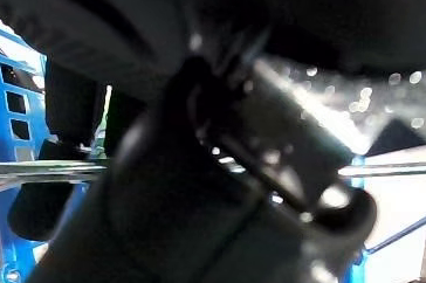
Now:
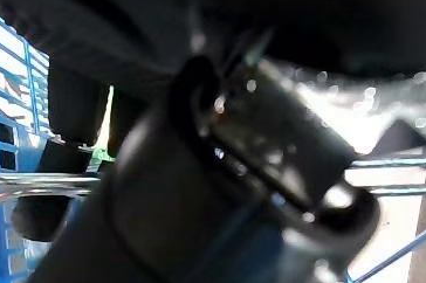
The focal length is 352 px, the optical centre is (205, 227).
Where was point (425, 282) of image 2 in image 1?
out of view
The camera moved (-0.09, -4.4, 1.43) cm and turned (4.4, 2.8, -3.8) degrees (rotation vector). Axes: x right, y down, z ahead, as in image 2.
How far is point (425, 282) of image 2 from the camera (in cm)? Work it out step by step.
Match in image 1: out of view, so can't triangulate
Depth ≈ 88.8 cm
